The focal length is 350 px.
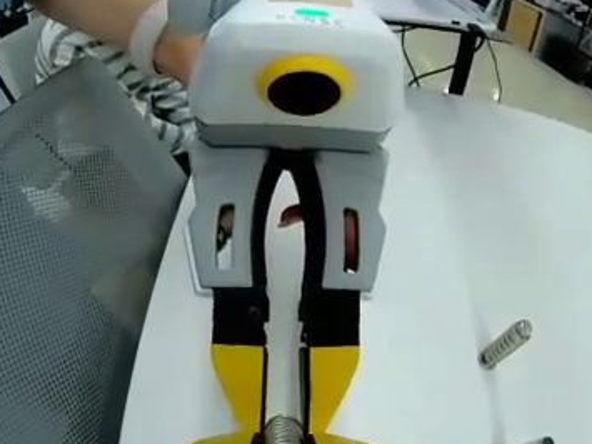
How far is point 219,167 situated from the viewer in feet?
0.466

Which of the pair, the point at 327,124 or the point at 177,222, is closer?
the point at 327,124

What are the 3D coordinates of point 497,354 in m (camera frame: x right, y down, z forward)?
(0.146, 0.088, 0.210)

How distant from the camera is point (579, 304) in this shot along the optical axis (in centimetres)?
26.2

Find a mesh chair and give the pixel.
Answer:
[14, 374]

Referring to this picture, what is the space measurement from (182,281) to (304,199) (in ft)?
0.531

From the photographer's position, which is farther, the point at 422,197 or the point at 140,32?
the point at 422,197

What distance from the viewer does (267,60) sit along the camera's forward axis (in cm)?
9.3

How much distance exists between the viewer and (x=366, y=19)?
91 millimetres

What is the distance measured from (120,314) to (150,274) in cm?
5.0

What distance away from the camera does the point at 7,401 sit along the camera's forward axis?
0.146 m

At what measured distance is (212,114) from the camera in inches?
4.68

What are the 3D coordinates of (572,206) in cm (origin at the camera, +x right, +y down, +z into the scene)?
(36.4, -3.9, 36.3)

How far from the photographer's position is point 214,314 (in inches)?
5.04

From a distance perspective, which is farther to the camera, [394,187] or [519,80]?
[519,80]

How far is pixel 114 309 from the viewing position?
251mm

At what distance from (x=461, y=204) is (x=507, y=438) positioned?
0.233 meters

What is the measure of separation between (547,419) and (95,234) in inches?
15.36
